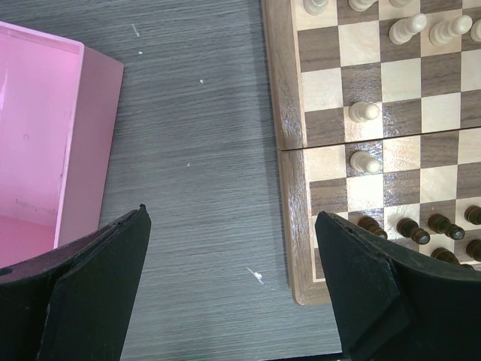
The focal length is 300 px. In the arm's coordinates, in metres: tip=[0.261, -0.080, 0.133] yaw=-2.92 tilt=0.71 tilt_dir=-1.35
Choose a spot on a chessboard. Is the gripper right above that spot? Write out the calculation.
Chessboard: pixel (334, 59)
Where the gripper would land: (236, 179)
Offset right in the image ≈ 0.075 m
Offset up in the image ≈ 0.097 m
Image right, in the arm's axes = (cos(yaw), sin(yaw)) = (cos(-2.92), sin(-2.92)) = (-0.976, -0.220)
Image up, in the arm's axes = (-sin(yaw), cos(yaw)) = (0.220, -0.976)
Move = offset right × image right + offset up × image up = 0.075 × (-0.976, -0.220) + 0.097 × (0.220, -0.976) = (-0.052, -0.111) m
New position = tip + move = (0.261, -0.080) + (-0.052, -0.111) = (0.209, -0.191) m
Length of the move = √((-0.052)² + (-0.111)²) = 0.123 m
Lined up (within 0.02 m)? 0.123 ≥ 0.02, so no
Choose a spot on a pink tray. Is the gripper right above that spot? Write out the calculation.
Pink tray: pixel (61, 86)
Where the gripper would land: (236, 179)
Offset right in the image ≈ -0.148 m
Offset up in the image ≈ 0.081 m
Image right, in the arm's axes = (cos(yaw), sin(yaw)) = (cos(-2.92), sin(-2.92)) = (-0.976, -0.220)
Image up, in the arm's axes = (-sin(yaw), cos(yaw)) = (0.220, -0.976)
Move = offset right × image right + offset up × image up = -0.148 × (-0.976, -0.220) + 0.081 × (0.220, -0.976) = (0.162, -0.046) m
New position = tip + move = (0.261, -0.080) + (0.162, -0.046) = (0.423, -0.126) m
Length of the move = √(0.162² + (-0.046)²) = 0.168 m
Lined up (within 0.02 m)? 0.168 ≥ 0.02, so no
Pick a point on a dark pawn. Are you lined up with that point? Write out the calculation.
Dark pawn: pixel (408, 227)
Where the gripper would land: (236, 179)
Offset right in the image ≈ 0.142 m
Offset up in the image ≈ -0.035 m
Image right, in the arm's axes = (cos(yaw), sin(yaw)) = (cos(-2.92), sin(-2.92)) = (-0.976, -0.220)
Image up, in the arm's axes = (-sin(yaw), cos(yaw)) = (0.220, -0.976)
Move = offset right × image right + offset up × image up = 0.142 × (-0.976, -0.220) + (-0.035) × (0.220, -0.976) = (-0.146, 0.003) m
New position = tip + move = (0.261, -0.080) + (-0.146, 0.003) = (0.115, -0.077) m
Length of the move = √((-0.146)² + 0.003²) = 0.146 m
Lined up (within 0.02 m)? 0.146 ≥ 0.02, so no
